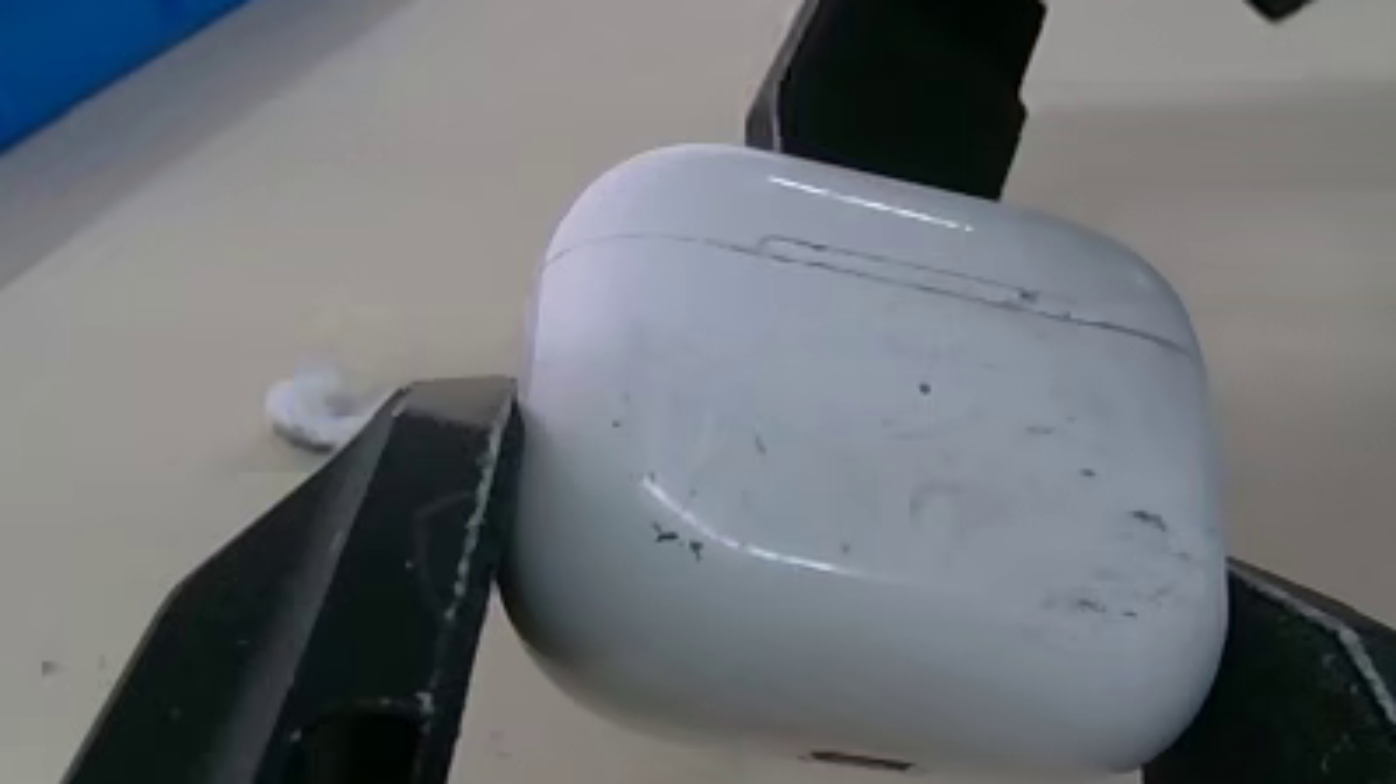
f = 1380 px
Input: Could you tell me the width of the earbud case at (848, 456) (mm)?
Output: 45
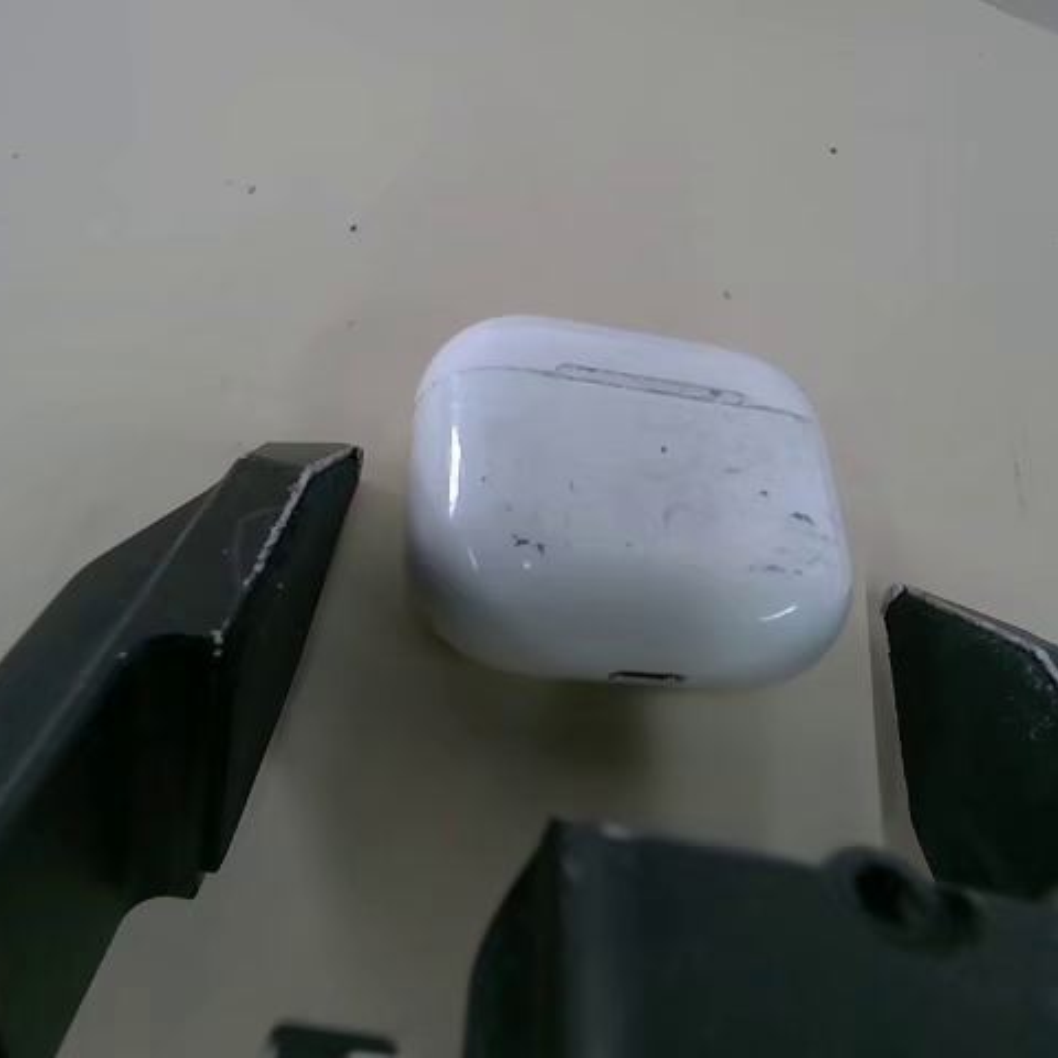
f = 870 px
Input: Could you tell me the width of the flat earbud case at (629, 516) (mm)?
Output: 46
